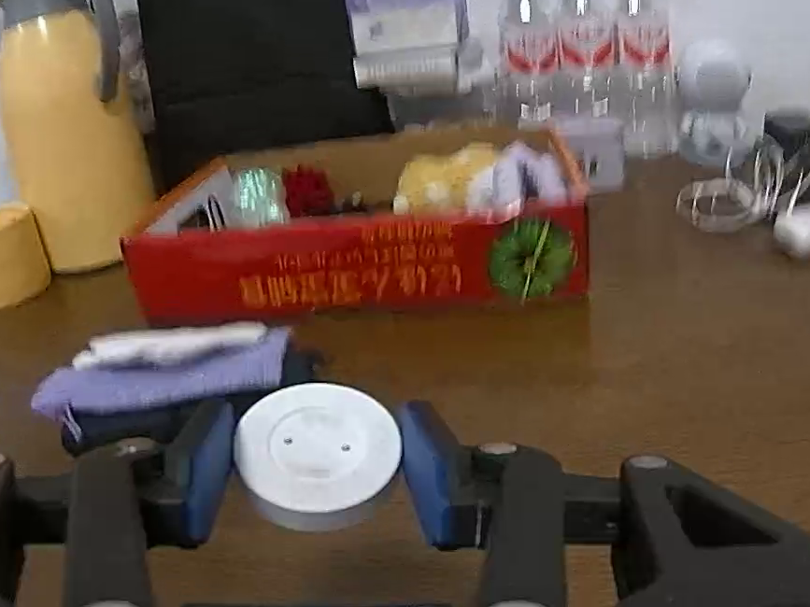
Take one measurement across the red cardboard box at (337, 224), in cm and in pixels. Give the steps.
Actual size ~ 31.5 cm
Edge pixels: (128, 236), (585, 211)
Size in the image = sqrt((585 - 128)**2 + (236 - 211)**2) = 458 px
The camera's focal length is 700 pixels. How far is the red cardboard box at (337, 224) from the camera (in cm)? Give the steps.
Depth = focal length * actual size / size in the image = 700 * 31.5 / 458 = 48.1 cm
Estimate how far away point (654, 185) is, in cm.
62.0
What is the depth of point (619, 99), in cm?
68.8
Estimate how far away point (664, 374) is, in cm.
34.3
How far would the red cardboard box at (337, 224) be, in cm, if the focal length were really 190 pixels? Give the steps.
Depth = focal length * actual size / size in the image = 190 * 31.5 / 458 = 13.1 cm
